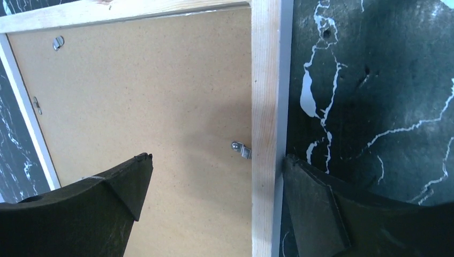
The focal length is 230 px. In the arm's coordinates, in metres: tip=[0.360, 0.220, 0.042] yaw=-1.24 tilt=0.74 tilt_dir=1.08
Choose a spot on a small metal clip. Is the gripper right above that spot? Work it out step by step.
Small metal clip: pixel (239, 146)
Spot straight below the gripper: (231, 146)
Gap right in the picture ≈ 0.006 m
Gap up in the picture ≈ 0.001 m
Picture right, in the arm's axes = (cos(yaw), sin(yaw)) = (cos(-1.24), sin(-1.24)) = (0.325, -0.946)
Picture up, in the arm's axes = (-sin(yaw), cos(yaw)) = (0.946, 0.325)
Move = gap right × picture right + gap up × picture up = 0.006 × (0.325, -0.946) + 0.001 × (0.946, 0.325) = (0.003, -0.005) m
Goal = tip + move = (0.360, 0.220) + (0.003, -0.005) = (0.363, 0.215) m
Distance to move = √(0.003² + (-0.005)²) = 0.006 m
Lined up (within 0.02 m)? 0.006 < 0.02, so yes
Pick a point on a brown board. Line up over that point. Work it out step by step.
Brown board: pixel (141, 88)
Spot straight below the gripper: (231, 146)
Gap right in the picture ≈ -0.085 m
Gap up in the picture ≈ 0.035 m
Picture right, in the arm's axes = (cos(yaw), sin(yaw)) = (cos(-1.24), sin(-1.24)) = (0.325, -0.946)
Picture up, in the arm's axes = (-sin(yaw), cos(yaw)) = (0.946, 0.325)
Move = gap right × picture right + gap up × picture up = -0.085 × (0.325, -0.946) + 0.035 × (0.946, 0.325) = (0.005, 0.092) m
Goal = tip + move = (0.360, 0.220) + (0.005, 0.092) = (0.365, 0.312) m
Distance to move = √(0.005² + 0.092²) = 0.092 m
Lined up to begin with (within 0.02 m)? 0.092 ≥ 0.02, so no
